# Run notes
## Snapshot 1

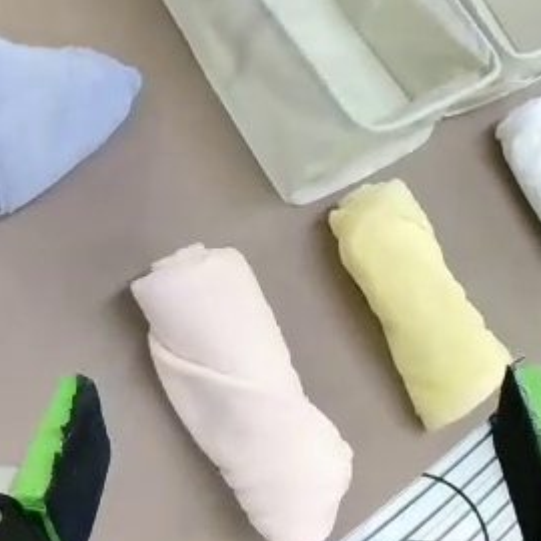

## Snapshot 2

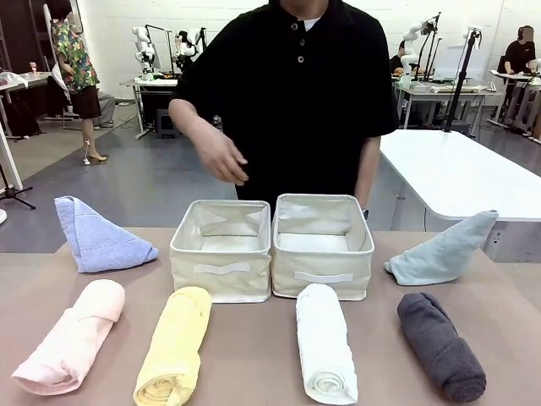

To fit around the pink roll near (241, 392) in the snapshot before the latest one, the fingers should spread 0.093 metres.
